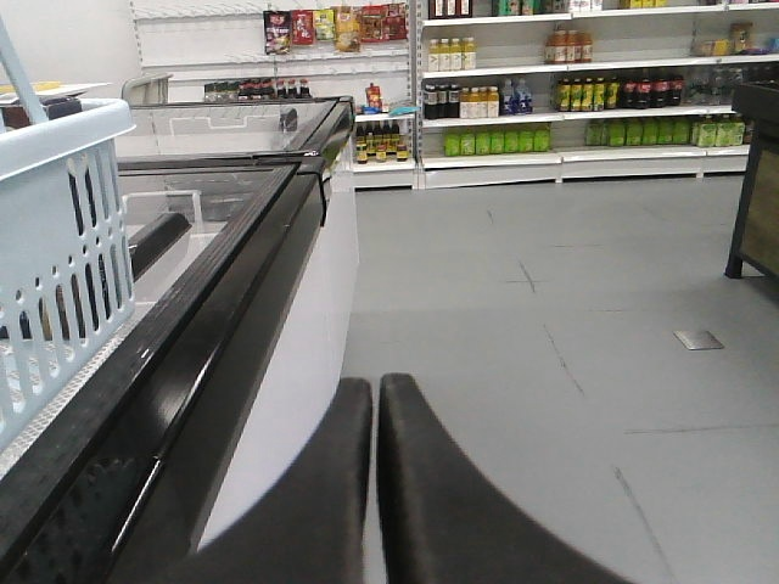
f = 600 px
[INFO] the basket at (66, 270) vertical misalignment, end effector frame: down: 2.2 inches
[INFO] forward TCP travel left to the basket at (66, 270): 8.5 inches
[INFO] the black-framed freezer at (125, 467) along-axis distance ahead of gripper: 5.0 inches
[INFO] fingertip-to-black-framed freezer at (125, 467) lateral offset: left: 4.5 inches
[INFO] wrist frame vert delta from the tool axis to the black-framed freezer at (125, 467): down: 4.7 inches
